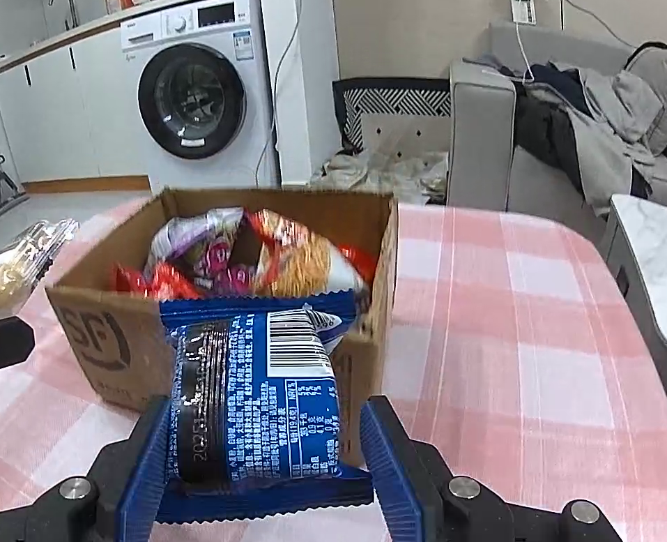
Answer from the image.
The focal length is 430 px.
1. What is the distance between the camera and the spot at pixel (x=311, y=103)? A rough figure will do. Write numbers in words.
Six feet
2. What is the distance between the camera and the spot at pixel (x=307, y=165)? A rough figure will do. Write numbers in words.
Six feet
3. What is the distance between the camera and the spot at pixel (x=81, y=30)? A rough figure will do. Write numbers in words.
Five feet
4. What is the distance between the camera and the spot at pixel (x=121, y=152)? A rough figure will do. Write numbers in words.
Seven feet
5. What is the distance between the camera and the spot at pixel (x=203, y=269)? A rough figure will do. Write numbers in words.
One foot
